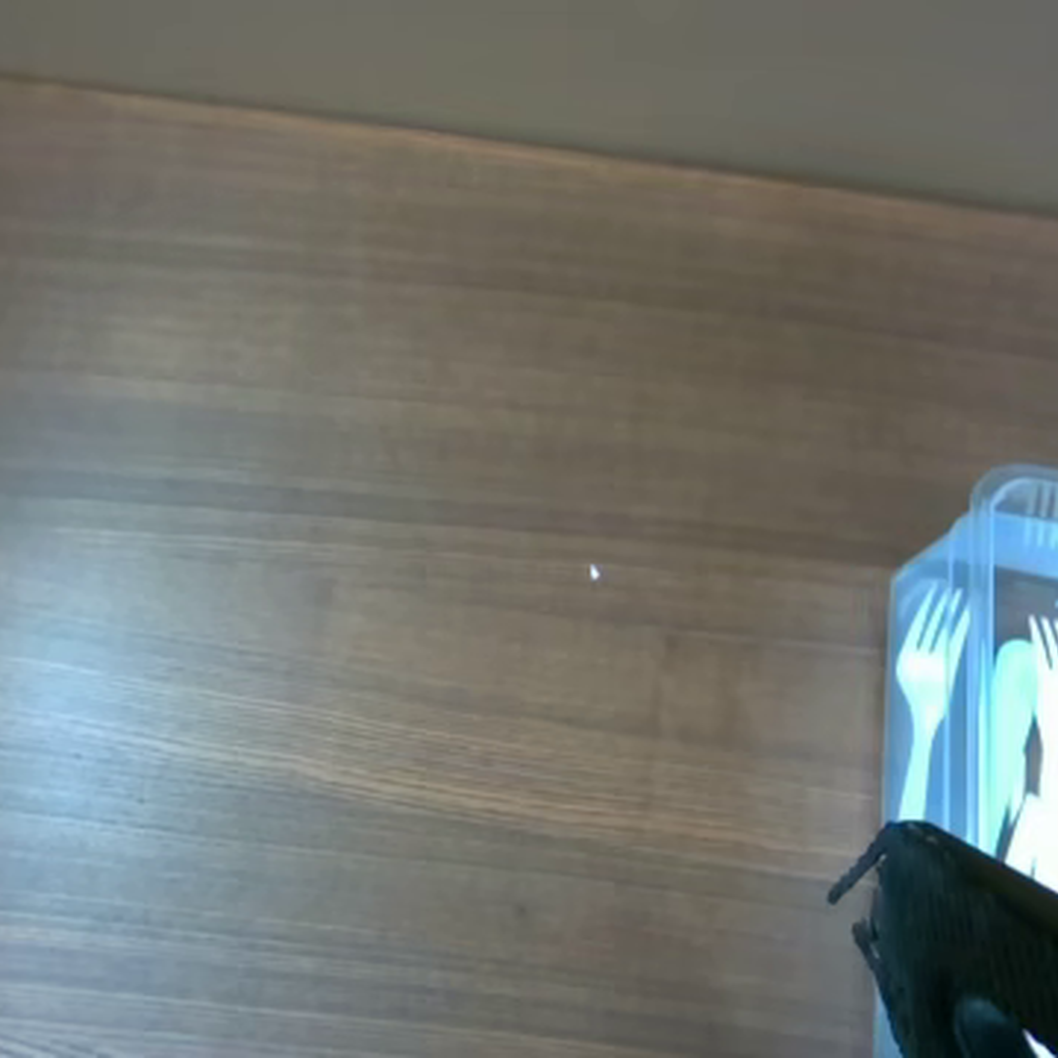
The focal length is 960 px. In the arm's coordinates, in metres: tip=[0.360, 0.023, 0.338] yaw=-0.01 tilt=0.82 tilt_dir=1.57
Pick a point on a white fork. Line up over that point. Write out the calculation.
White fork: at (938, 627)
Spot straight below the gripper: (426, 884)
Offset right in the picture ~ 0.250 m
Offset up in the picture ~ 0.121 m
Picture right, in the arm's axes = (cos(yaw), sin(yaw)) = (cos(-0.01), sin(-0.01)) = (1.000, -0.010)
Picture up, in the arm's axes = (-sin(yaw), cos(yaw)) = (0.010, 1.000)
Move = offset right * picture right + offset up * picture up = 0.250 * (1.000, -0.010) + 0.121 * (0.010, 1.000) = (0.251, 0.118) m
New position = tip + move = (0.360, 0.023) + (0.251, 0.118) = (0.611, 0.141) m
Length of the move = sqrt(0.251**2 + 0.118**2) = 0.277 m
Lined up before moving (within 0.02 m)? 0.277 >= 0.02, so no
